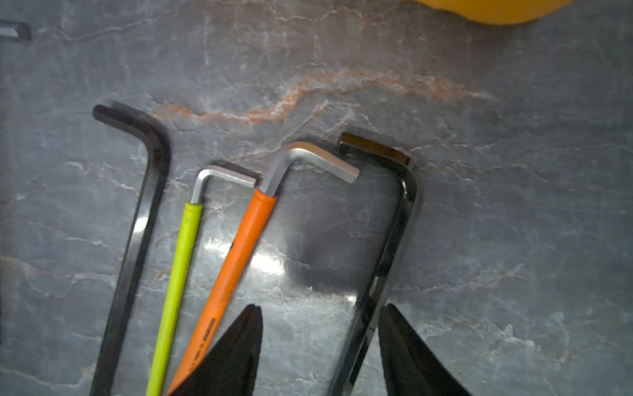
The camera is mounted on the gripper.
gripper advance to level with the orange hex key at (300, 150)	4.5 cm.
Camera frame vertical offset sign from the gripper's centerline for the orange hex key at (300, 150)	Up.
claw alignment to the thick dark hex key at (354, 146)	1.7 cm right, 6.0 cm up.
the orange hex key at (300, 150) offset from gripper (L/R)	0.9 cm left.
